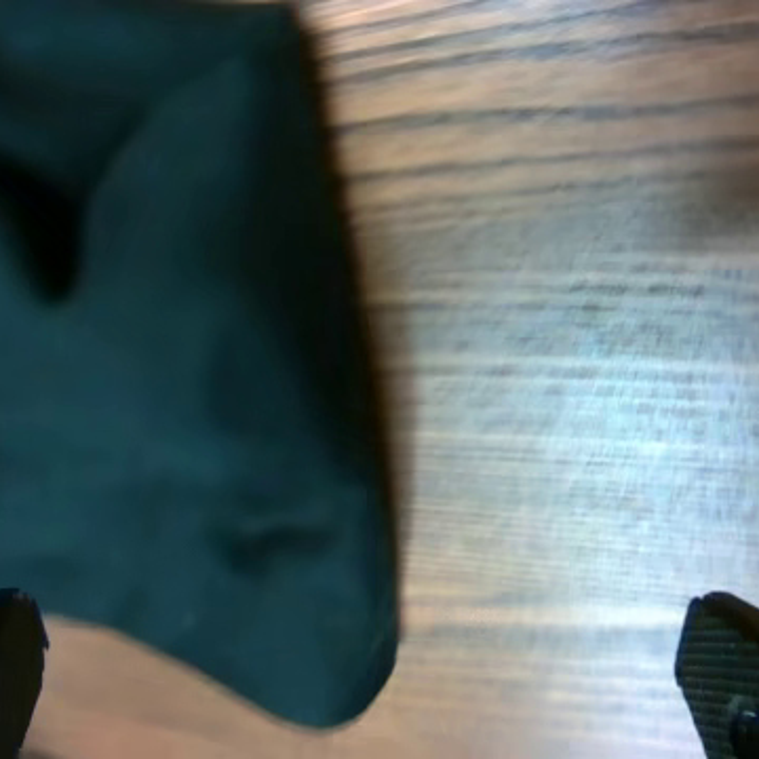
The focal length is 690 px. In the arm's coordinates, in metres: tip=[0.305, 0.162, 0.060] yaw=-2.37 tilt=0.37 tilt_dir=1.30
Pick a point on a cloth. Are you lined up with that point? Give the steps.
Cloth: pixel (36, 399)
Spot straight below the gripper: (463, 360)
Error right in the image ≈ -0.114 m
Error up in the image ≈ -0.030 m
Image right, in the arm's axes = (cos(yaw), sin(yaw)) = (cos(-2.37), sin(-2.37)) = (-0.717, -0.697)
Image up, in the arm's axes = (-sin(yaw), cos(yaw)) = (0.697, -0.717)
Move = error right · image right + error up · image up = -0.114 · (-0.717, -0.697) + (-0.030) · (0.697, -0.717) = (0.061, 0.101) m
New position = tip + move = (0.305, 0.162) + (0.061, 0.101) = (0.366, 0.263) m
Length of the move = √(0.061² + 0.101²) = 0.118 m
Lined up (within 0.02 m)? 0.118 ≥ 0.02, so no
